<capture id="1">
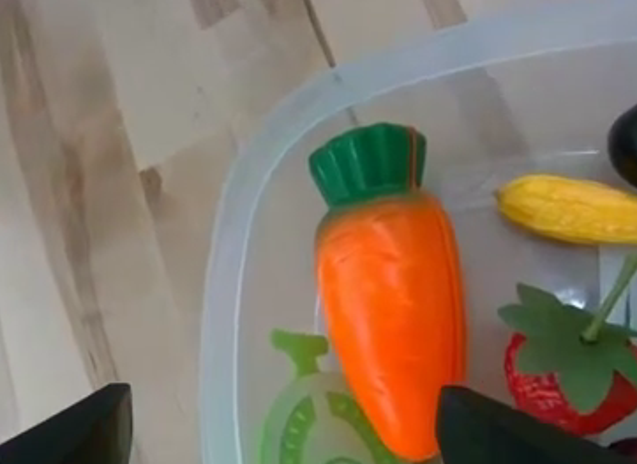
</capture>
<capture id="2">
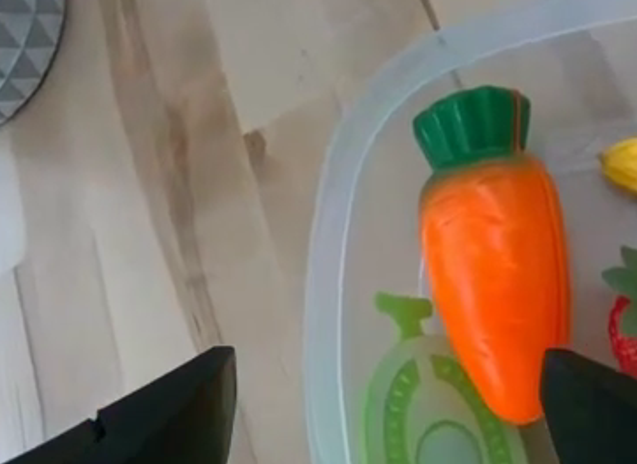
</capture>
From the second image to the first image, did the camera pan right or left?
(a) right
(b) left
(a)
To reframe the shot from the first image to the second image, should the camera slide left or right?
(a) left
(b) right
(a)
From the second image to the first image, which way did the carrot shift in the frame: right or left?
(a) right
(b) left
(b)
